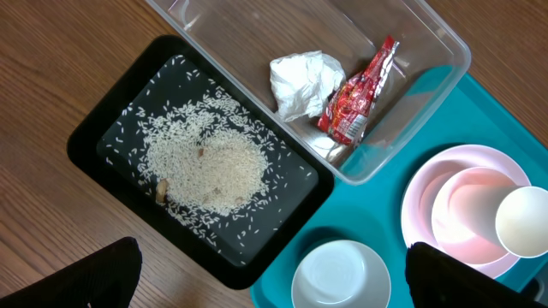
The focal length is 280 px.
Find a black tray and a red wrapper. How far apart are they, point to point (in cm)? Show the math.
Black tray: at (236, 265), depth ≈ 36.5 cm
Red wrapper: at (343, 120), depth ≈ 32.8 cm
Offset across the image ≈ 22.8 cm
Depth offset = 36.5 − 32.8 = 3.7 cm
Distance = √(offset across the image² + depth offset²) = √(22.8² + 3.7²) = 23.1 cm
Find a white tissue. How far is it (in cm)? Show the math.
Pixel: (306, 74)
Edges: (273, 91), (344, 77)
Size in the image = √((344 − 273)² + (91 − 77)²) = 72 px
Real size ≈ 8.5 cm
Distance = focal length × real size / size in the image = 280 × 8.5 / 72 = 33.1 cm
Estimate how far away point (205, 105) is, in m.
0.353
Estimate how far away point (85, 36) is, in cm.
34.4
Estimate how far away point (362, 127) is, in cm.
32.6
